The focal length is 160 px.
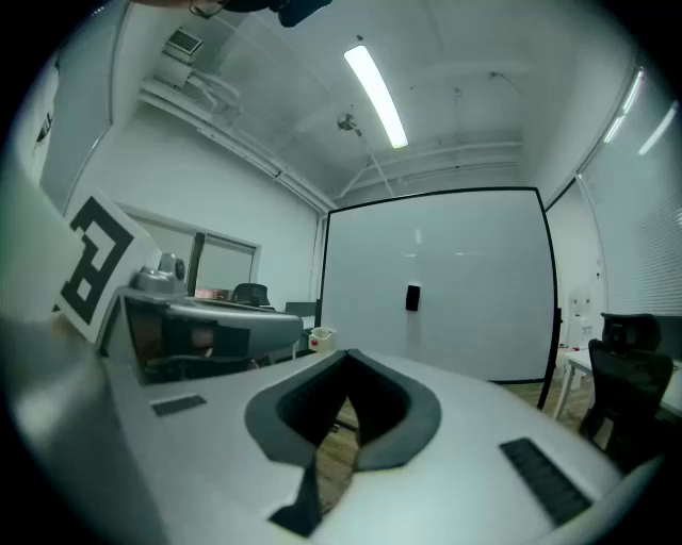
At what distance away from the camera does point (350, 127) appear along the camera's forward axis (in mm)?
1294

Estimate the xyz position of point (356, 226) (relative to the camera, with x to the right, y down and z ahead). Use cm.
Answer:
(7.3, -24.5, 86.5)

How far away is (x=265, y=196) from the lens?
218.5cm

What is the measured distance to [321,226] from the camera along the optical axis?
9.794ft

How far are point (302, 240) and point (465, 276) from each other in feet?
8.41

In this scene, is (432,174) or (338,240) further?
(432,174)

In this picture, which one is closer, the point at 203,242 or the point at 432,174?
the point at 203,242

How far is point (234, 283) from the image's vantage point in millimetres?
1917

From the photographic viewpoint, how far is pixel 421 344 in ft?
2.00

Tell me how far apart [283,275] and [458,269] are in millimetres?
2347

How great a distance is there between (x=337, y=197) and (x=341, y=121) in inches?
61.61

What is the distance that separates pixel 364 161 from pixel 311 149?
0.93m

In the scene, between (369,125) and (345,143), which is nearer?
(369,125)

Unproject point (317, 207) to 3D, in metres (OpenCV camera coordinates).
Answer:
(-0.457, -1.112, 2.679)

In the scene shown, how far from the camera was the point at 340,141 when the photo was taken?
209.9 cm

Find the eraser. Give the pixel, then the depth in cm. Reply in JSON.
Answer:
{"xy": [412, 298], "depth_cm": 65.9}

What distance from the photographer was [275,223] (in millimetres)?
2339

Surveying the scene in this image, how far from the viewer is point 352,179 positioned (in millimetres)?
2659
